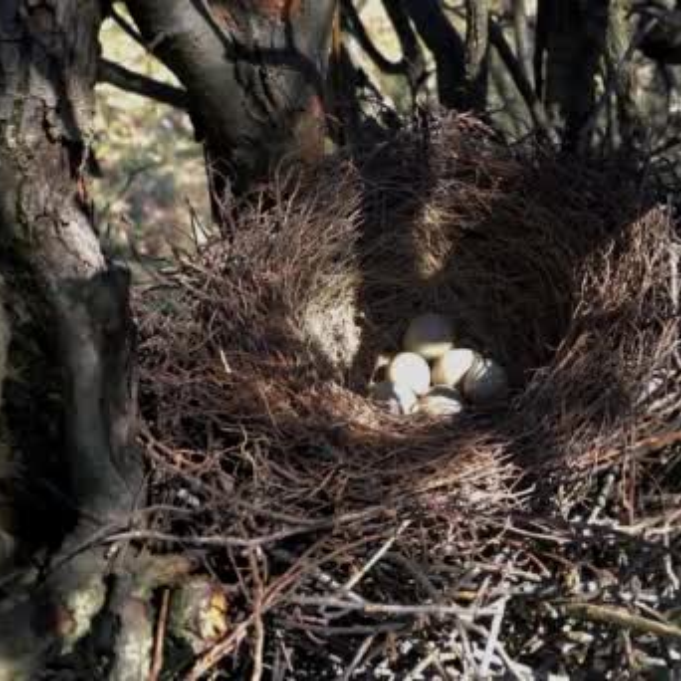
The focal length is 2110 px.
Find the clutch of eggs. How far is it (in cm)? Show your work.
Position in the image: (441, 375)
Opposite edges: (381, 365), (506, 377)
Size in the image = sqrt((506 - 381)**2 + (377 - 365)**2) = 126 px
Real size ~ 7.5 cm
Depth = focal length * real size / size in the image = 2110 * 7.5 / 126 = 125.6 cm
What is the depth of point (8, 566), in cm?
87.4
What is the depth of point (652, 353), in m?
1.045
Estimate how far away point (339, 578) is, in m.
0.953
